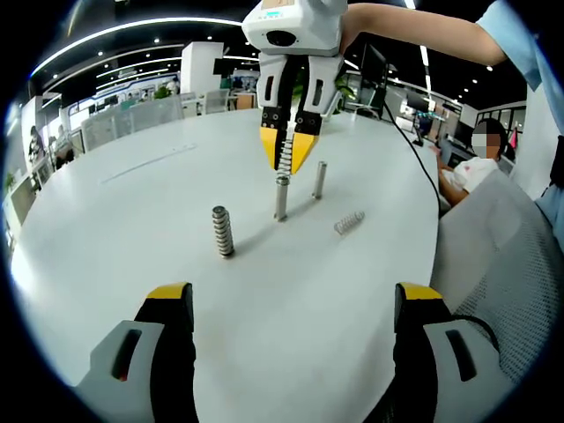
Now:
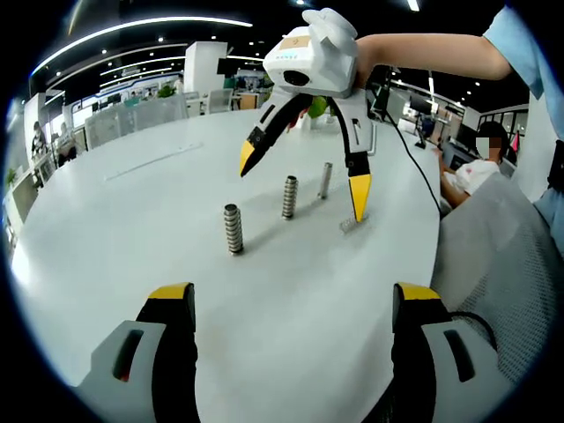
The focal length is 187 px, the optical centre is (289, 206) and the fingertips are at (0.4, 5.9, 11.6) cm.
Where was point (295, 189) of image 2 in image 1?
[287, 189]
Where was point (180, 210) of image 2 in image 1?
[172, 212]
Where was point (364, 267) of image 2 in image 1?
[360, 269]
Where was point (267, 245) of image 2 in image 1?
[259, 247]
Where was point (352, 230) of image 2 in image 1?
[347, 231]
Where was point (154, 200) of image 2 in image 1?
[148, 202]
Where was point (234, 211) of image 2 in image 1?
[223, 213]
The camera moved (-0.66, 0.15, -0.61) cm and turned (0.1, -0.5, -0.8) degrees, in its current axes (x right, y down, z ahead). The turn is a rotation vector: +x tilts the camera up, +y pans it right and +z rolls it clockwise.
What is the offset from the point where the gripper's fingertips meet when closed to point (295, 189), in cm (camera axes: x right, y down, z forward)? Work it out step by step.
In image 1: (287, 189)
Lens distortion: small
Without the rotation = (287, 189) rotated by (-0.1, 0.5, 0.8) degrees = (289, 189)
Parallax in x = 289 - 295 = -6 px, too small to triangulate
Depth by eye ≈ 21.9 cm
Right of the camera = (x - centre x) × depth / focal length = (295 - 289) × 21.9 / 187 = 0.7 cm
Down from the camera = (y - centre y) × depth / focal length = (189 - 206) × 21.9 / 187 = -2.0 cm
From the fingertips = (right, down, depth) - fingertips = (0.7, -2.0, 21.9) - (0.4, 5.9, 11.6) = (0.3, -7.9, 10.3) cm
Between the fingers? no
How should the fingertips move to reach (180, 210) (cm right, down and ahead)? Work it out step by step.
In image 1: (172, 212)
Lens distortion: too large to triangulate
Depth by eye ≈ 23.3 cm
Right of the camera ≈ -15.5 cm
Down from the camera ≈ 0.6 cm
From the fingertips = (right, down, depth) - fingertips = (-15.5, 0.6, 23.3) - (0.4, 5.9, 11.6) = (-15.9, -5.3, 11.7) cm
Between the fingers? no
